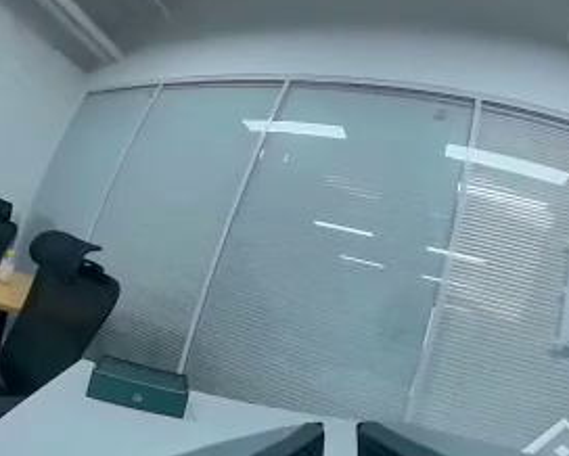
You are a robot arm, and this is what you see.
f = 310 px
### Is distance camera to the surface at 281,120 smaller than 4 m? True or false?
true

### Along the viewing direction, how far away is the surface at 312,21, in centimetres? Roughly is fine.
about 194 cm

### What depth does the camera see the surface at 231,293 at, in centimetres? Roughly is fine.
about 147 cm

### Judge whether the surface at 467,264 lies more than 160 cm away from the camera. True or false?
false

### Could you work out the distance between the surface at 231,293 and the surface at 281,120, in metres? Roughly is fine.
about 0.97 m

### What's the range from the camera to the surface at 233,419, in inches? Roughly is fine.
about 31 in

